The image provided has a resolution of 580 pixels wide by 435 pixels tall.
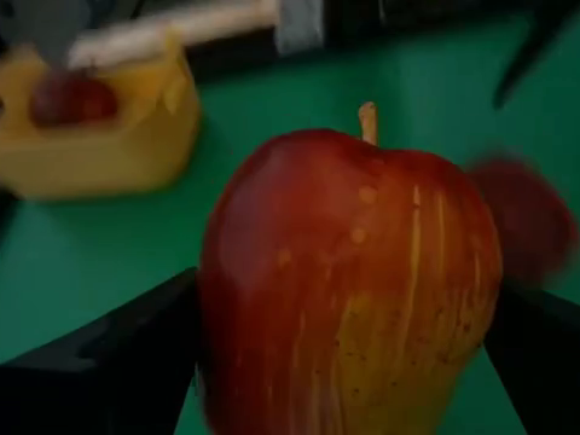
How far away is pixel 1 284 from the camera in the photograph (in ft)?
1.086

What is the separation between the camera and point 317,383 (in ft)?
0.245

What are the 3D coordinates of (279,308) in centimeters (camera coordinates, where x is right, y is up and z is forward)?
(-0.2, -1.7, 7.5)

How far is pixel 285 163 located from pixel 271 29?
37.9 cm

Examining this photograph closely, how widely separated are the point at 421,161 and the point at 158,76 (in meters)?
0.290

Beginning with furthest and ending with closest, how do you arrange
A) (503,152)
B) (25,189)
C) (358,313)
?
(25,189) → (503,152) → (358,313)

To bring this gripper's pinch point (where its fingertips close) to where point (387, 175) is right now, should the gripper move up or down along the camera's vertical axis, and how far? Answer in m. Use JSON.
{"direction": "up", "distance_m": 0.028}

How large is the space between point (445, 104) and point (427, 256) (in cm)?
26.5

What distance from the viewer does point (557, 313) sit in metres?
0.074

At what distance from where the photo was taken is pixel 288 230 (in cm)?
7.5

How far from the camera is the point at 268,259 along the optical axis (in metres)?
0.076

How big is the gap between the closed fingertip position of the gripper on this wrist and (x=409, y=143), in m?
0.210

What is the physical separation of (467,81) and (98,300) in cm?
33.0

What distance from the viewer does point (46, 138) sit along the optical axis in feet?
1.004

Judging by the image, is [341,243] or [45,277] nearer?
[341,243]

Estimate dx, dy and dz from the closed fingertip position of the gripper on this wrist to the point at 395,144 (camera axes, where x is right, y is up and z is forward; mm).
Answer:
(64, 75, 184)

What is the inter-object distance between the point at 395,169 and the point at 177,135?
0.288m

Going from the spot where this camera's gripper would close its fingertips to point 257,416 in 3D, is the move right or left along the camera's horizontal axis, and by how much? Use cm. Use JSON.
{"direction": "left", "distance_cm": 2.3}

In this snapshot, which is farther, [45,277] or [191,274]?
[45,277]

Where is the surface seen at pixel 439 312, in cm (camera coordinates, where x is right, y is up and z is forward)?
(2.9, -1.9, 7.5)

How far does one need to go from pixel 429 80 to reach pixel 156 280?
26.8 cm

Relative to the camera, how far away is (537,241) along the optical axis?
0.193 m

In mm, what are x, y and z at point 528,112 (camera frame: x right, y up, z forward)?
(174, 76, 273)

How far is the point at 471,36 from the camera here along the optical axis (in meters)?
0.334

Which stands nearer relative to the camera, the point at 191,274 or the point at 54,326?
the point at 191,274

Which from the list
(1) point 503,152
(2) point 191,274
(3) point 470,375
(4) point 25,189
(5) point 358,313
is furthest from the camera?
(4) point 25,189

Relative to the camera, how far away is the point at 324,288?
7.3cm
